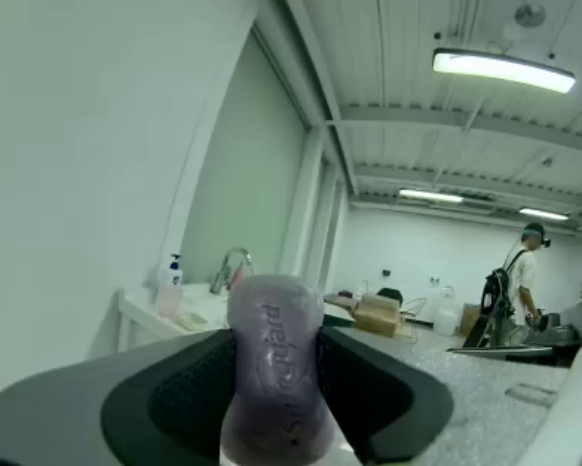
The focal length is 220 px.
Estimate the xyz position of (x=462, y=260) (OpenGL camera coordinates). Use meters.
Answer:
(3.822, -0.668, -4.367)

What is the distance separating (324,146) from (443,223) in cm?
353.1

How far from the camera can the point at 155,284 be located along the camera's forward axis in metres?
0.80

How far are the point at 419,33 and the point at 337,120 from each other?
1.36 metres

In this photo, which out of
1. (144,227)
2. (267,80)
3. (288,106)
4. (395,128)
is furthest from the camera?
(395,128)

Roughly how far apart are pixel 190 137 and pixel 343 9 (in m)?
1.70

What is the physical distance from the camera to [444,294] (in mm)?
4385

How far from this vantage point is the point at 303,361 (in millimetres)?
101

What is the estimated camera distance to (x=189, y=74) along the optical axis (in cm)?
74.8

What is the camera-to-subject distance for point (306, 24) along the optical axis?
1322mm

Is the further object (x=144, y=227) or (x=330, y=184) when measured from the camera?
(x=330, y=184)

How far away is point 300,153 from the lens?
261.5cm

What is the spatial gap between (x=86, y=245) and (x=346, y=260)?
4960 millimetres

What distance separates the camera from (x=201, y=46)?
0.76 m

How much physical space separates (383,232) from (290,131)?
3616mm

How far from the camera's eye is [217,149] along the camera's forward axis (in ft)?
4.07

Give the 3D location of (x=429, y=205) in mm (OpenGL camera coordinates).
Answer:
(3063, 563, -4502)

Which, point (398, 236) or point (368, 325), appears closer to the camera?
point (368, 325)

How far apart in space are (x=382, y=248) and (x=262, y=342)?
5243mm

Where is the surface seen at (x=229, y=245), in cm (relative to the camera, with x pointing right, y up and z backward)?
(-42.7, -9.1, -152.0)

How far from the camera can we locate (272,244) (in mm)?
2226

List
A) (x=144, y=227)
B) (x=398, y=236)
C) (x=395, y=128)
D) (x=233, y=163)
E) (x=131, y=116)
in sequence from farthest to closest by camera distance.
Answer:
(x=398, y=236) → (x=395, y=128) → (x=233, y=163) → (x=144, y=227) → (x=131, y=116)

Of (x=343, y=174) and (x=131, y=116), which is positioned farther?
(x=343, y=174)
